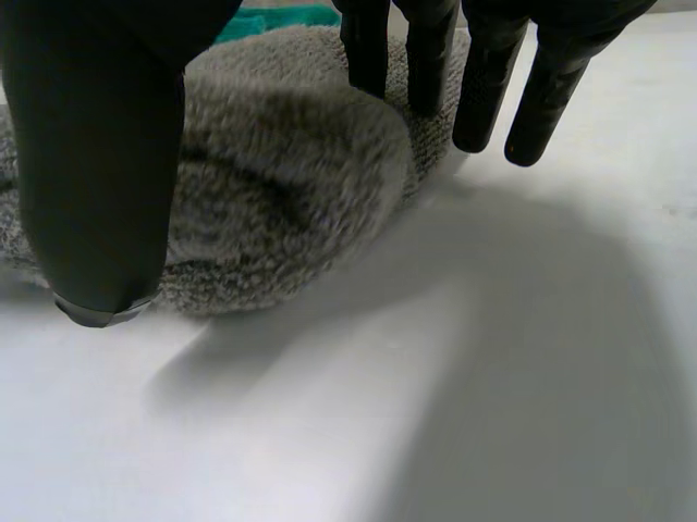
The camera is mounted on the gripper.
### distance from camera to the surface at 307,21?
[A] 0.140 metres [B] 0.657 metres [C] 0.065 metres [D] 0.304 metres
B

